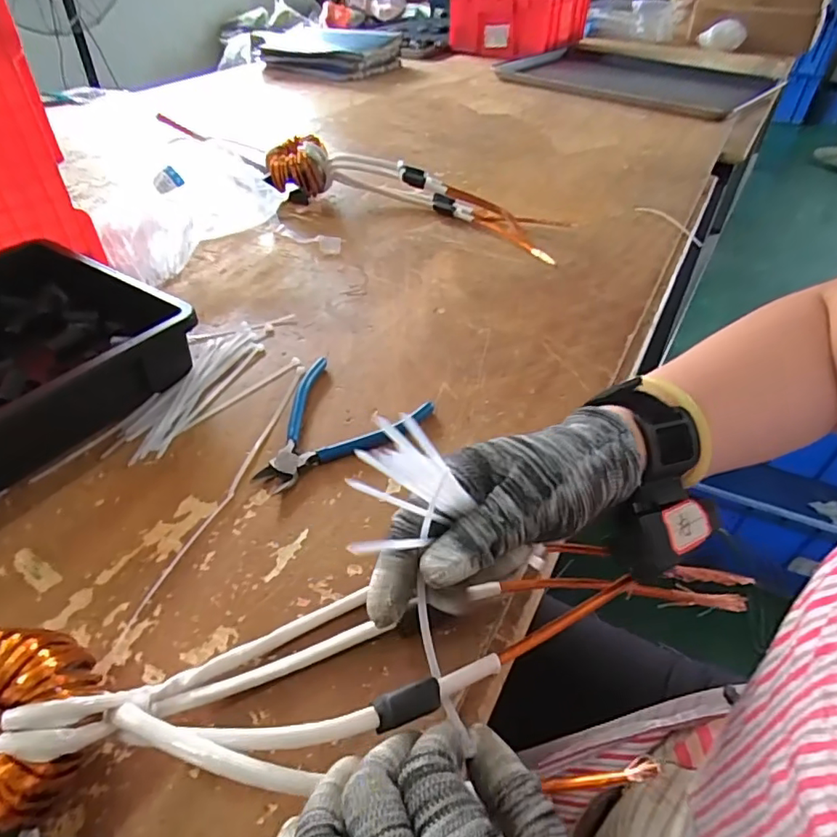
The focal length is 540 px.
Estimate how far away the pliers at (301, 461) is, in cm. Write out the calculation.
Opposite edges: (323, 357), (264, 482)
Physical span parallel to the image plane ≈ 11.1 cm
Span in the image = √((323 - 264)² + (482 - 357)²) = 138 px
Depth = focal length × physical span / span in the image = 540 × 11.1 / 138 = 43.4 cm
